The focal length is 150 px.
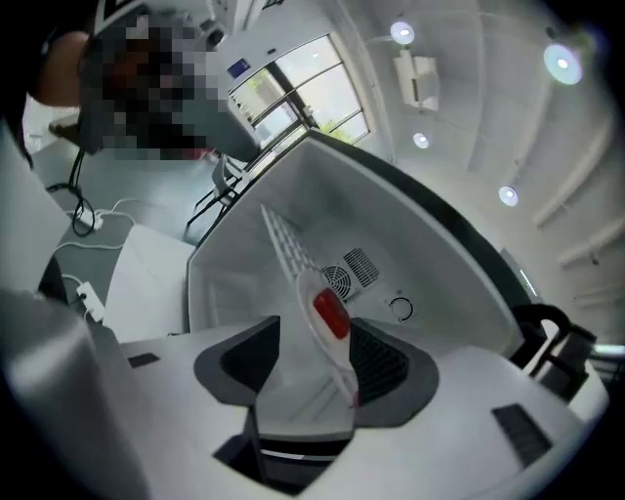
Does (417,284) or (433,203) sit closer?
(433,203)

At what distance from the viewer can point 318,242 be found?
1.274ft

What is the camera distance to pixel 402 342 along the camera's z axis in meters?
0.06

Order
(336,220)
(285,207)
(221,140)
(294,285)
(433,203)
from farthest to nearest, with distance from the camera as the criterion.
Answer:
(336,220) → (285,207) → (294,285) → (433,203) → (221,140)

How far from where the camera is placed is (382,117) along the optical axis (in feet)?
11.52

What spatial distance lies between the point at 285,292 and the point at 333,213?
0.25 m

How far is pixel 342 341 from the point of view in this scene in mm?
167

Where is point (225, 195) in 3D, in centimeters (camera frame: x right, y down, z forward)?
(-89.3, -51.4, 133.0)

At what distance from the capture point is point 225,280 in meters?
0.38

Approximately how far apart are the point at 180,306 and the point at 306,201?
0.41m

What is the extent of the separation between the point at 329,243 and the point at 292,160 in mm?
212

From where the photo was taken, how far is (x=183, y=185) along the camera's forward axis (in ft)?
5.75

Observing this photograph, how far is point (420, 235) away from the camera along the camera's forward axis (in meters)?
0.13

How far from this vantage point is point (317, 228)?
0.41 m

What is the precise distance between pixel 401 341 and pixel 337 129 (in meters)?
5.55

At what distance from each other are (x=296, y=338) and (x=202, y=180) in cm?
308.8

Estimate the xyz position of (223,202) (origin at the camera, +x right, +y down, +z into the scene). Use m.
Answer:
(-0.961, -0.467, 1.405)

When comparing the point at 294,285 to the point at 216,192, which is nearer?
the point at 294,285

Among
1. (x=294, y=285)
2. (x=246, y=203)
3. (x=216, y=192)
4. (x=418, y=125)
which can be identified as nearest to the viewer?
(x=294, y=285)

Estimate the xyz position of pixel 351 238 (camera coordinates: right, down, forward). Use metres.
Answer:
(0.093, -0.018, 0.349)

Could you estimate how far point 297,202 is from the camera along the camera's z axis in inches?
13.10

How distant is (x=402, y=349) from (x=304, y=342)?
0.32 metres

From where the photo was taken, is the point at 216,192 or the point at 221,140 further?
the point at 216,192
